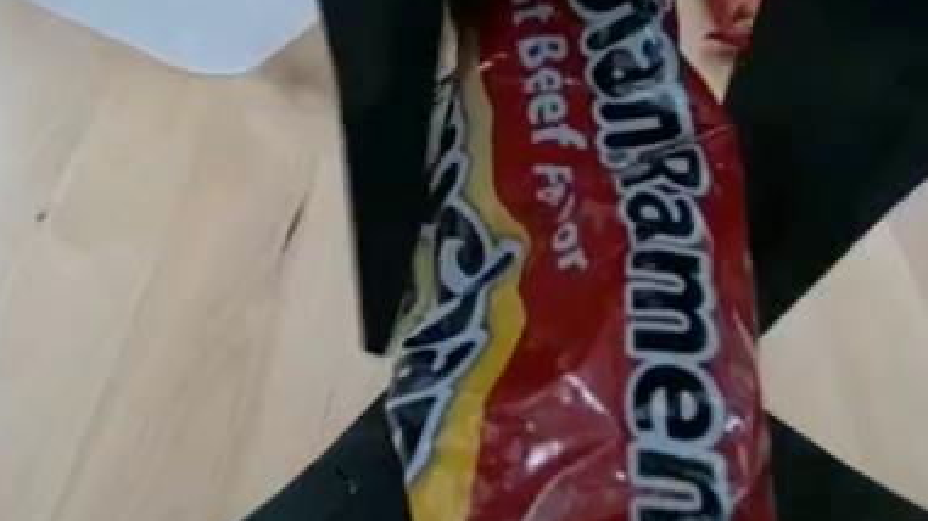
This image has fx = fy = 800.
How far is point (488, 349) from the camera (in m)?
0.08
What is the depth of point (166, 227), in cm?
28.1
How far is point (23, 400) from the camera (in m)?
0.23
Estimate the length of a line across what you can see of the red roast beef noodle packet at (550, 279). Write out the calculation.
Actual size ~ 3.5 cm
Edges: (410, 294), (749, 258)
Size in pixels = sqrt((749 - 410)**2 + (294 - 258)**2) = 341 px
